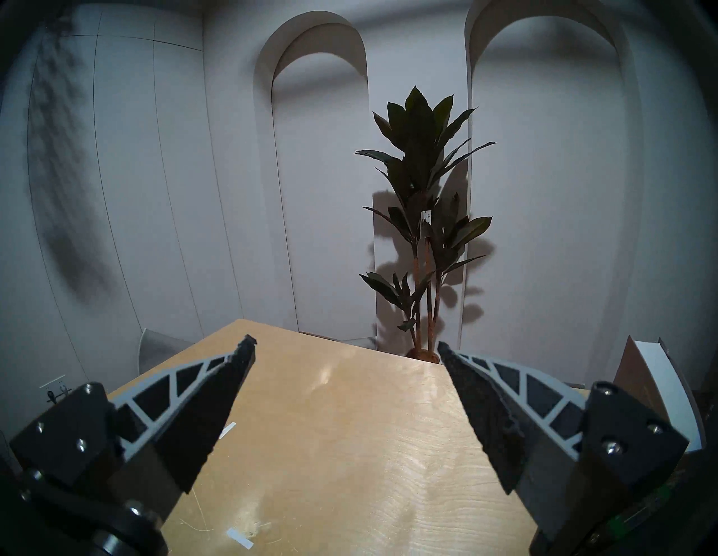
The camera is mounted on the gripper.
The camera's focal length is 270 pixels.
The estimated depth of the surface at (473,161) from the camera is 137.8 cm.
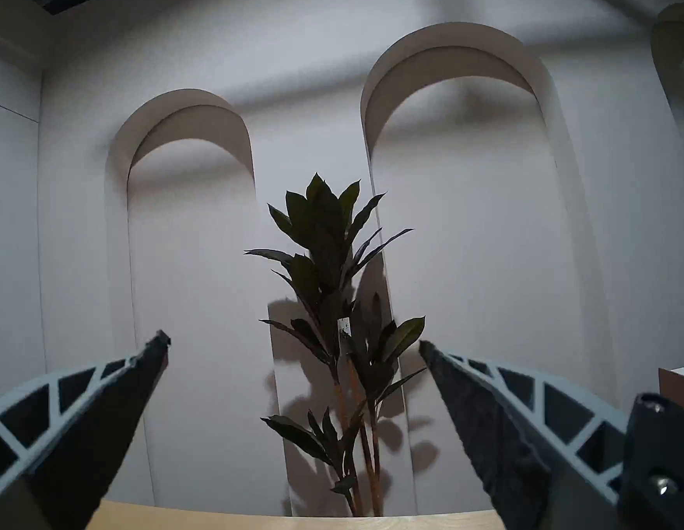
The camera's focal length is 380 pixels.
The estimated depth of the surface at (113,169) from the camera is 175.6 cm.
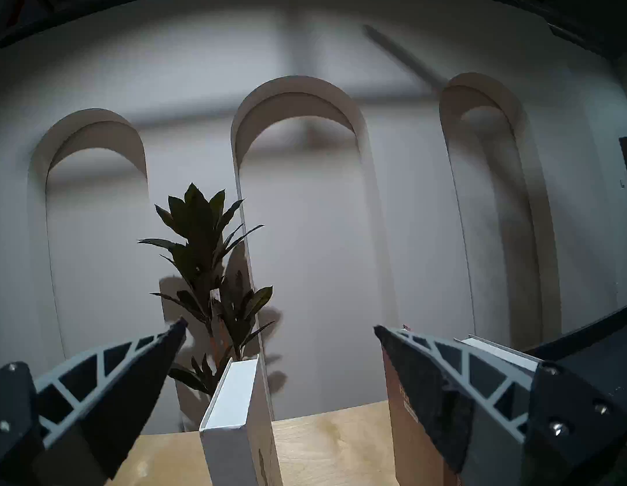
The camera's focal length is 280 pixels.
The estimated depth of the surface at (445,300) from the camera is 165.7 cm.
